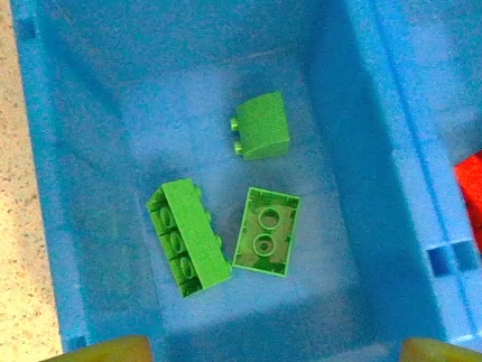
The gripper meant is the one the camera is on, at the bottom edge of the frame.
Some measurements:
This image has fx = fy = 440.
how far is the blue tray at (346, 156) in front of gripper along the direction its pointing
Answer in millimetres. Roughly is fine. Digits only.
162
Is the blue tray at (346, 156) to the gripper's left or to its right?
right
